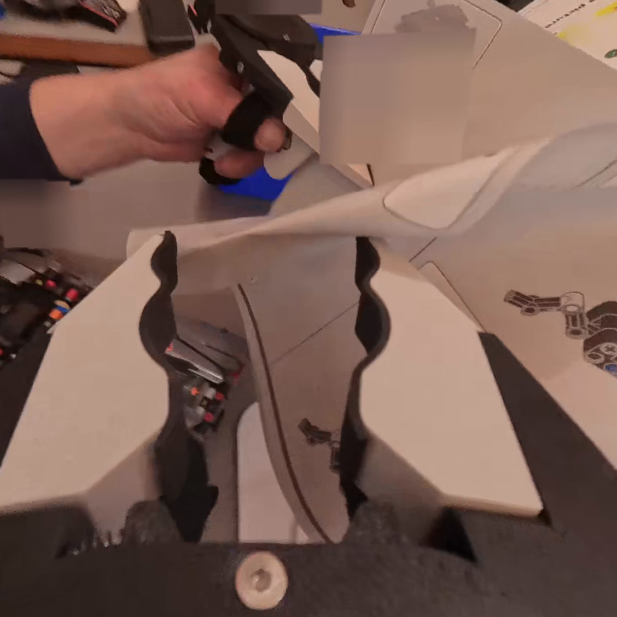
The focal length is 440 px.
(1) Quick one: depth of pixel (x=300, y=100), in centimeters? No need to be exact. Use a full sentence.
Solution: Pixel (x=300, y=100) has a depth from the camera of 24 cm.
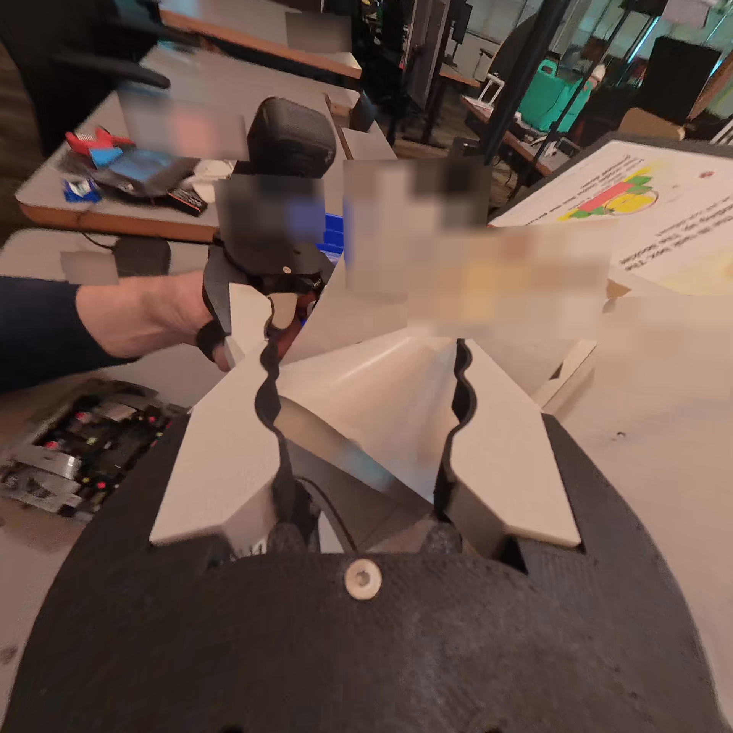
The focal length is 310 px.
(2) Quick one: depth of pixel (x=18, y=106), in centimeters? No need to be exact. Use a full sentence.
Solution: Pixel (x=18, y=106) has a depth from the camera of 199 cm.
